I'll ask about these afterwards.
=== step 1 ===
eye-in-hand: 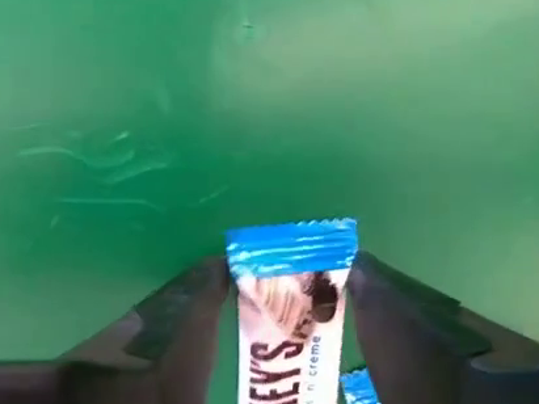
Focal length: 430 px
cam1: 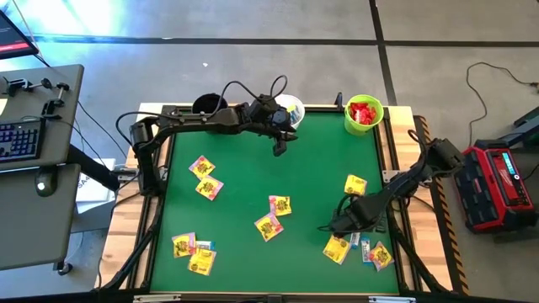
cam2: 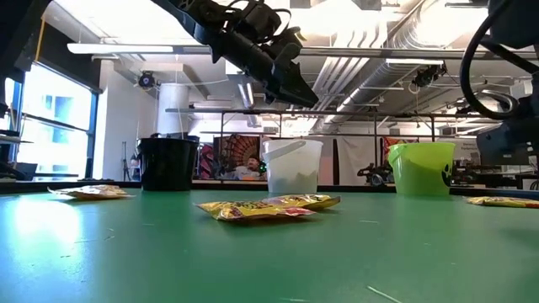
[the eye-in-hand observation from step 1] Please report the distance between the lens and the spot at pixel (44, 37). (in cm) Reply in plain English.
The spot at pixel (44, 37) lies at roughly 7.9 centimetres from the camera.
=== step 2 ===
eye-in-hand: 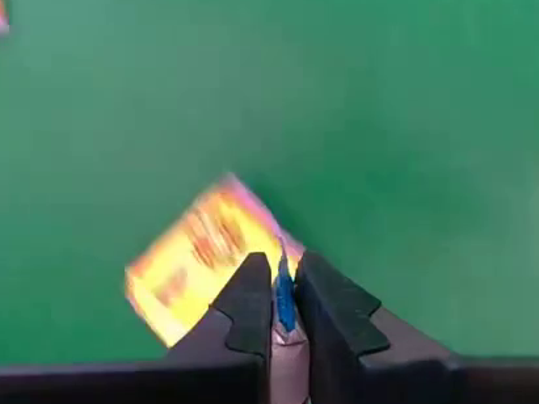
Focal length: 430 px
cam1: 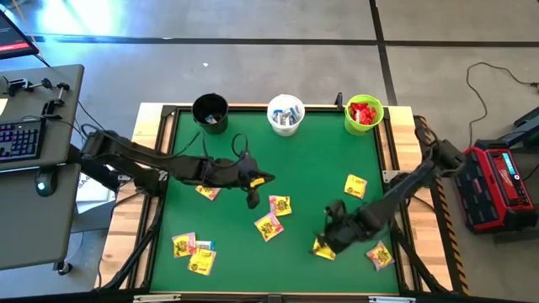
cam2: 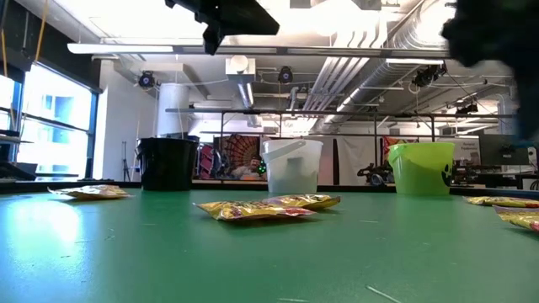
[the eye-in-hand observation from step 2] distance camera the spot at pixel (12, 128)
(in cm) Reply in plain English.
The spot at pixel (12, 128) sits 18.2 centimetres from the camera.
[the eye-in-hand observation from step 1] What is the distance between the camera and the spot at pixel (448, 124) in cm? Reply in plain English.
The spot at pixel (448, 124) lies at roughly 10.4 centimetres from the camera.
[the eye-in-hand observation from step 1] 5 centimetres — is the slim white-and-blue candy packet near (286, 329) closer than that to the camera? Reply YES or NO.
NO
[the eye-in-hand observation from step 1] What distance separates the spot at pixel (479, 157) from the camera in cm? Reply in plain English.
From where the picture was taken, the spot at pixel (479, 157) is about 10.9 centimetres away.
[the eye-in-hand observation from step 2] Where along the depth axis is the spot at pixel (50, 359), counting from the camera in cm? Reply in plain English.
The picture puts the spot at pixel (50, 359) at a depth of 20.3 centimetres.
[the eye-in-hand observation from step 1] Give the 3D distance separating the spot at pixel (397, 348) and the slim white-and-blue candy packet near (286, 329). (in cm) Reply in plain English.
The real-world distance between the spot at pixel (397, 348) and the slim white-and-blue candy packet near (286, 329) is approximately 2.5 centimetres.
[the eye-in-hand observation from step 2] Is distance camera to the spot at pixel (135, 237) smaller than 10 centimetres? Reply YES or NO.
NO
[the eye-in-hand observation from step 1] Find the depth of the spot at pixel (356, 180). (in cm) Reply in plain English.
The distance from the camera to the spot at pixel (356, 180) comes out to 10.4 centimetres.
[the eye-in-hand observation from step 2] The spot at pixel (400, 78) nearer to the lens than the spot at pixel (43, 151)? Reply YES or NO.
YES
